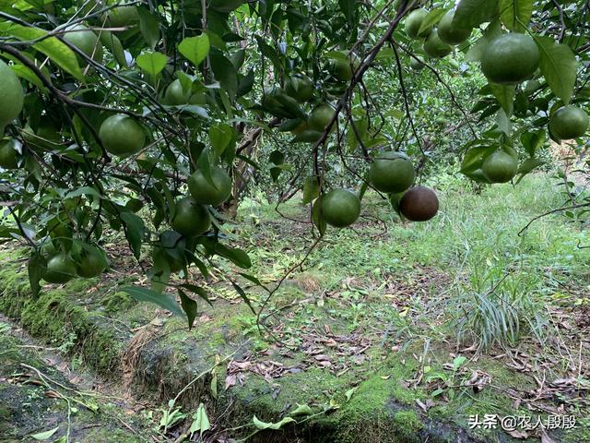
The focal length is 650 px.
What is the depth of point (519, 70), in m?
0.722
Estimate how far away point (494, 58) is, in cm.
73.1
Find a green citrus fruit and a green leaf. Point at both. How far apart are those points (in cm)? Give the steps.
Green citrus fruit: pixel (510, 58), depth ≈ 71.8 cm
Green leaf: pixel (558, 67), depth ≈ 72.5 cm
Gap across the image ≈ 5.6 cm
Depth gap = 72.5 − 71.8 = 0.7 cm
Distance = √(gap across the image² + depth gap²) = √(5.6² + 0.7²) = 5.6 cm
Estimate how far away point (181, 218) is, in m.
0.980
